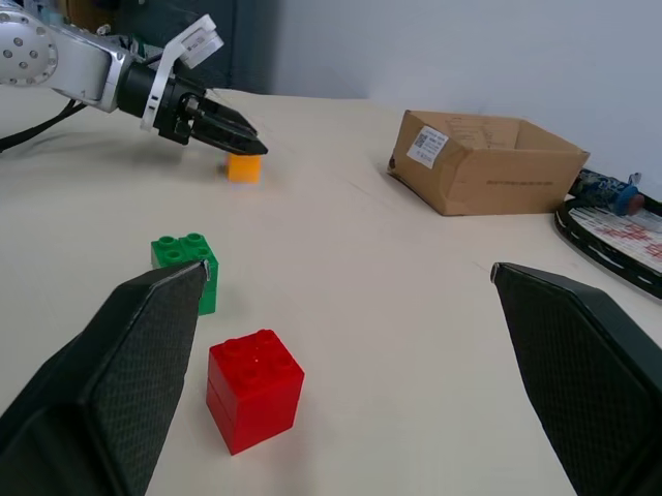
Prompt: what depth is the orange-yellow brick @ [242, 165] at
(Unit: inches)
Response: around 16.3 in

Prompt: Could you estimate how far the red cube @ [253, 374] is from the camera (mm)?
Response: around 170 mm

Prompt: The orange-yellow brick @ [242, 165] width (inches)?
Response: around 1.3 in

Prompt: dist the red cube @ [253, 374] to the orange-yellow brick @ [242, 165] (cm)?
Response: around 28.3 cm

